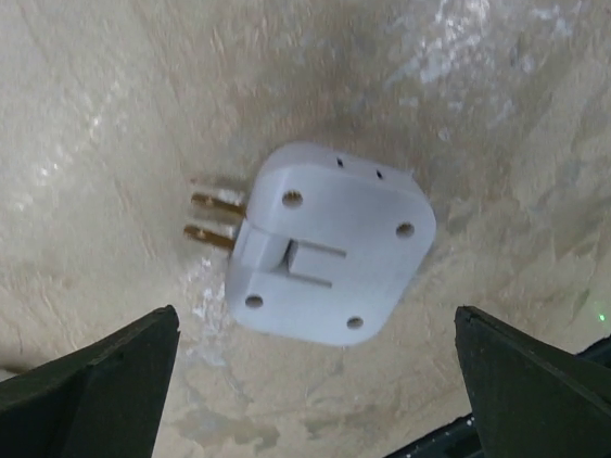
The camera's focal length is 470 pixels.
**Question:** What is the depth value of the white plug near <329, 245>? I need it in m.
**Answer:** 0.143 m

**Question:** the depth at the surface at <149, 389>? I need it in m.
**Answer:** 0.127 m

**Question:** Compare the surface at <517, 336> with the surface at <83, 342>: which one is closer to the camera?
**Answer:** The surface at <517, 336>

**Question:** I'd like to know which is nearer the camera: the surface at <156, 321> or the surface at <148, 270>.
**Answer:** The surface at <156, 321>

